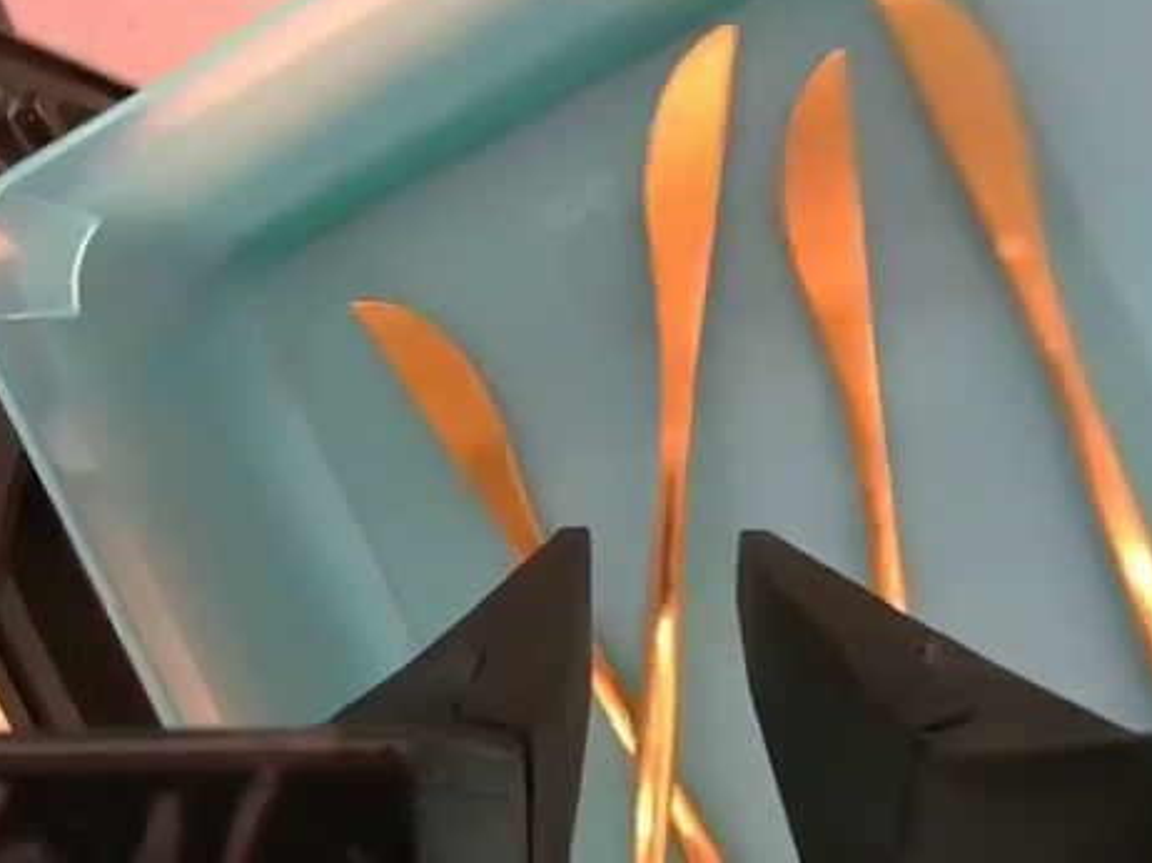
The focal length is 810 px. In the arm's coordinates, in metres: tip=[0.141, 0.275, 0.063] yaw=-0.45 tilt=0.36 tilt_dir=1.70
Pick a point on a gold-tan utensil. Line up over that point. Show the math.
Gold-tan utensil: at (821, 198)
Spot straight below the gripper: (704, 494)
Offset right in the image ≈ 0.024 m
Offset up in the image ≈ 0.063 m
Image right, in the arm's axes = (cos(yaw), sin(yaw)) = (cos(-0.45), sin(-0.45)) = (0.900, -0.435)
Image up, in the arm's axes = (-sin(yaw), cos(yaw)) = (0.435, 0.900)
Move = offset right × image right + offset up × image up = 0.024 × (0.900, -0.435) + 0.063 × (0.435, 0.900) = (0.049, 0.046) m
New position = tip + move = (0.141, 0.275) + (0.049, 0.046) = (0.190, 0.321) m
Length of the move = √(0.049² + 0.046²) = 0.067 m
Lined up already (within 0.02 m)? 0.067 ≥ 0.02, so no
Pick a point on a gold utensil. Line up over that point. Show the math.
Gold utensil: at (948, 56)
Spot straight below the gripper: (704, 494)
Offset right in the image ≈ 0.048 m
Offset up in the image ≈ 0.089 m
Image right, in the arm's axes = (cos(yaw), sin(yaw)) = (cos(-0.45), sin(-0.45)) = (0.900, -0.435)
Image up, in the arm's axes = (-sin(yaw), cos(yaw)) = (0.435, 0.900)
Move = offset right × image right + offset up × image up = 0.048 × (0.900, -0.435) + 0.089 × (0.435, 0.900) = (0.082, 0.059) m
New position = tip + move = (0.141, 0.275) + (0.082, 0.059) = (0.223, 0.334) m
Length of the move = √(0.082² + 0.059²) = 0.101 m
Lined up already (within 0.02 m)? 0.101 ≥ 0.02, so no
